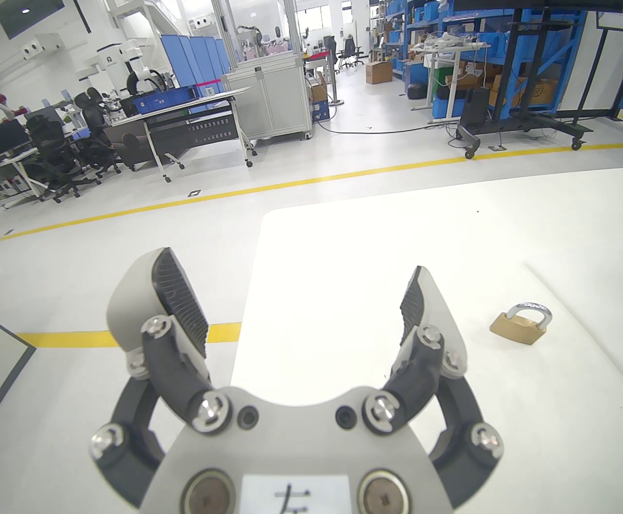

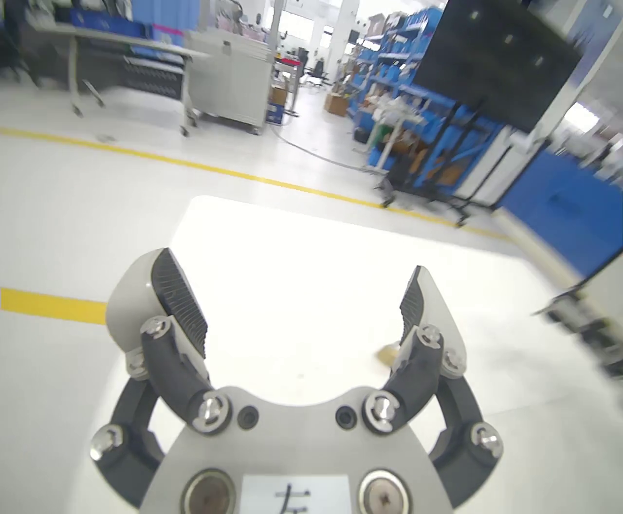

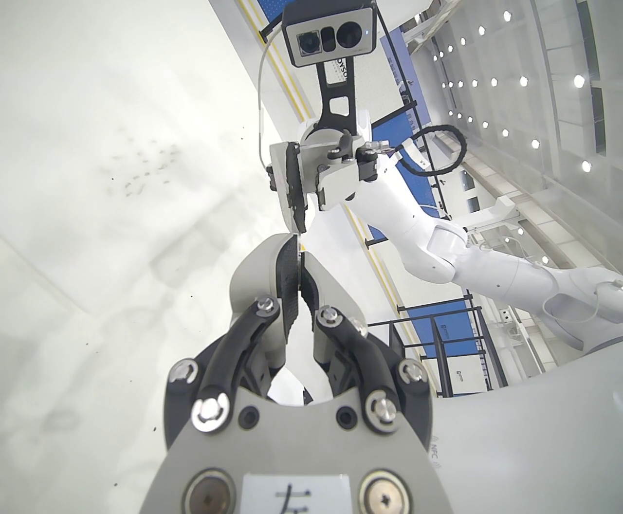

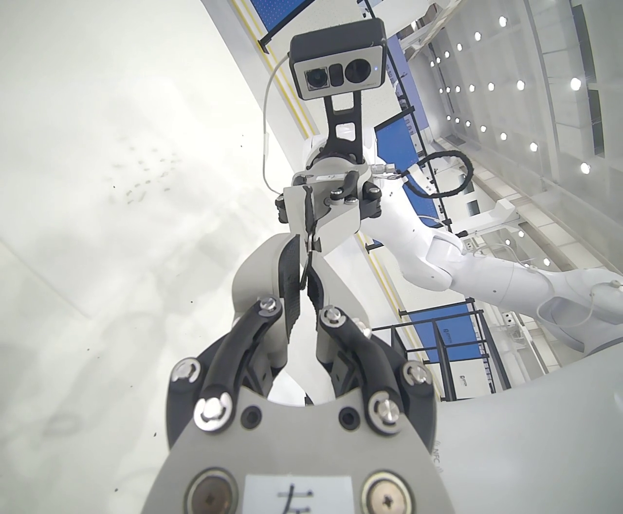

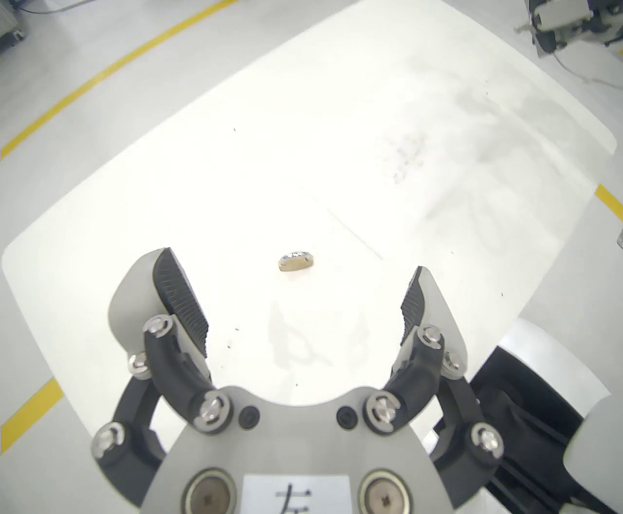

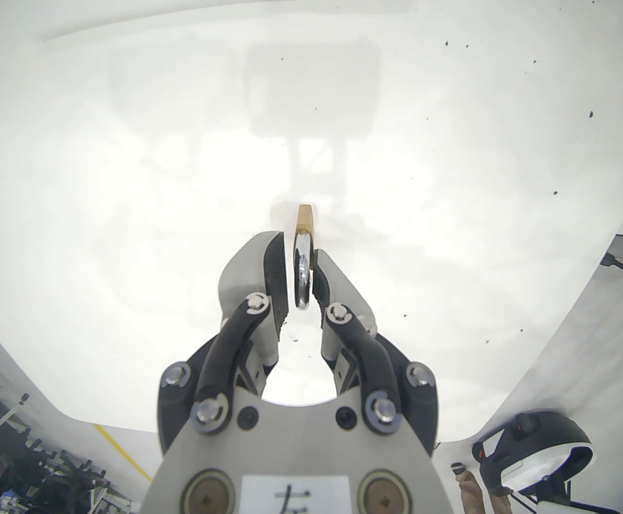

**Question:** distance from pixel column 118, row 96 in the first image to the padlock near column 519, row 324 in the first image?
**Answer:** 4.58 metres

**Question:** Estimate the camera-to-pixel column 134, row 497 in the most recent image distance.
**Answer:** 3.30 metres

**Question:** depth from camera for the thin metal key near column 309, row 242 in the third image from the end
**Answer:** 0.14 metres

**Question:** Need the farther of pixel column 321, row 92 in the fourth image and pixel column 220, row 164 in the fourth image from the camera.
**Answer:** Pixel column 220, row 164 in the fourth image

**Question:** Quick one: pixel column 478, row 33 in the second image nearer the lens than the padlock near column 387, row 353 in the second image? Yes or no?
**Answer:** No

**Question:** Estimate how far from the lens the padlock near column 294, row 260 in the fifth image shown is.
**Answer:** 0.29 metres

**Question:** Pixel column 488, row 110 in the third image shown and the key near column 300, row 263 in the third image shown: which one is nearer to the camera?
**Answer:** The key near column 300, row 263 in the third image shown

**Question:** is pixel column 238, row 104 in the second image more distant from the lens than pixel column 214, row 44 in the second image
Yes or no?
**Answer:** Yes

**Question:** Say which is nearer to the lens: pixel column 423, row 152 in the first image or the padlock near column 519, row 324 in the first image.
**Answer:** The padlock near column 519, row 324 in the first image

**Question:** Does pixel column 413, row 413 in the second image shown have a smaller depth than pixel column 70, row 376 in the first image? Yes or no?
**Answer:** Yes

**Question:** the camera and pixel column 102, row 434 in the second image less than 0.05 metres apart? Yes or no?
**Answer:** No

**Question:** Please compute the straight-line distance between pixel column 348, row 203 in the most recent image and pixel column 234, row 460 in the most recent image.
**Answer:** 0.13 metres

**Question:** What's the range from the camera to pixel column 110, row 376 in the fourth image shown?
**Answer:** 0.19 metres

